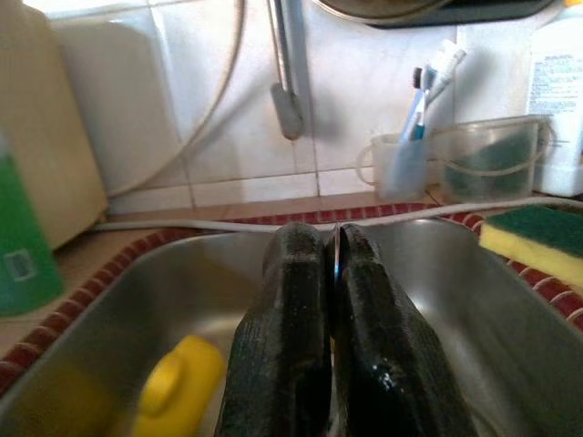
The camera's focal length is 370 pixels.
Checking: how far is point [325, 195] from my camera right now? 537 mm
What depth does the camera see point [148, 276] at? 436 mm
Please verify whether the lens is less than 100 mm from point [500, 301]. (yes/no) No
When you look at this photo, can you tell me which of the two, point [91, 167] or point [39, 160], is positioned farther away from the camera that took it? Point [91, 167]
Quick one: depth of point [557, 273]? 281 mm
